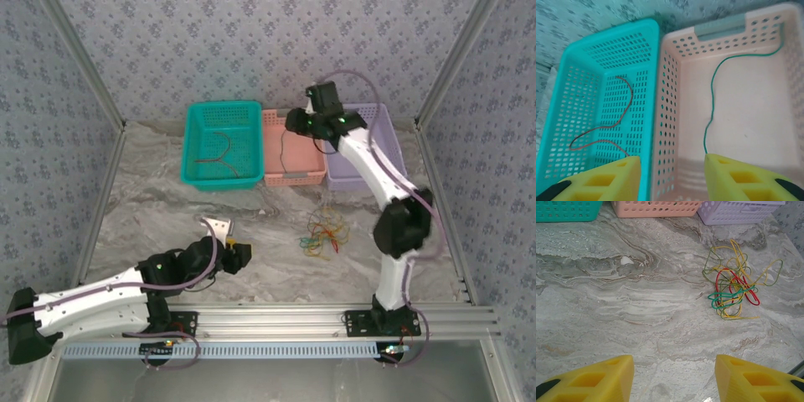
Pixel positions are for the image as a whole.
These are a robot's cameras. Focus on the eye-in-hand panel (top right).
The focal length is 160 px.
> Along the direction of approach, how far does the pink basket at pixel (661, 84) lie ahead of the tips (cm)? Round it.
20 centimeters
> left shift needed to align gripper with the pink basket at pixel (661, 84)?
yes
